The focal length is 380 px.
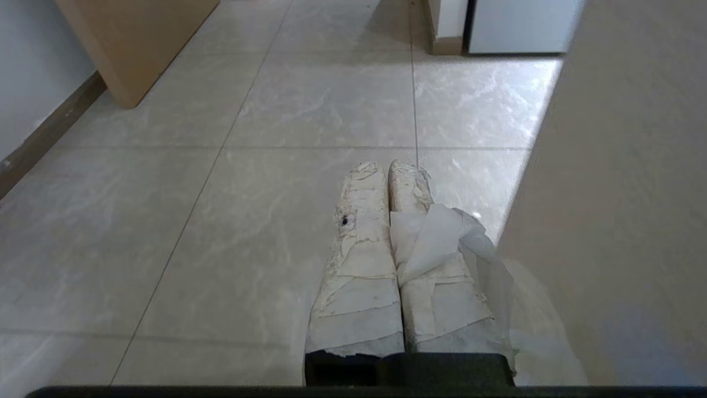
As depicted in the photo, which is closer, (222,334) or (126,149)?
(222,334)

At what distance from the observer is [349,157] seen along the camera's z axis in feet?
3.699

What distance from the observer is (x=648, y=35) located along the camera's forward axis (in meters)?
0.189

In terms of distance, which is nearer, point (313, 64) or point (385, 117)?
point (385, 117)

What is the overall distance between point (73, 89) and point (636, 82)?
167.1 cm

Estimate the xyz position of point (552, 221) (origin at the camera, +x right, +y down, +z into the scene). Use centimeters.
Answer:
(15.8, 1.8, 30.1)

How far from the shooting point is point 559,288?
0.287 m

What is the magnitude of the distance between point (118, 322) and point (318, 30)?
142.7cm

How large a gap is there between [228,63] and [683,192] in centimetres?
165.5

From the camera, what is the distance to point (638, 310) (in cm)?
19.3

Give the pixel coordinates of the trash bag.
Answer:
(499, 283)

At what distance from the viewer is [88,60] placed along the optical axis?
142.2 centimetres

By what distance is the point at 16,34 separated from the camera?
1147 millimetres

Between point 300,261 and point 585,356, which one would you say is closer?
point 585,356

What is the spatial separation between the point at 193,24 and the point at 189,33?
76 mm

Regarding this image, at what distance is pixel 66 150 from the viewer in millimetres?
1237

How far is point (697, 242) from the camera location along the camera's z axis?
157 millimetres

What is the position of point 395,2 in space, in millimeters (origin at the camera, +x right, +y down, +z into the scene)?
(210, -989, 1901)
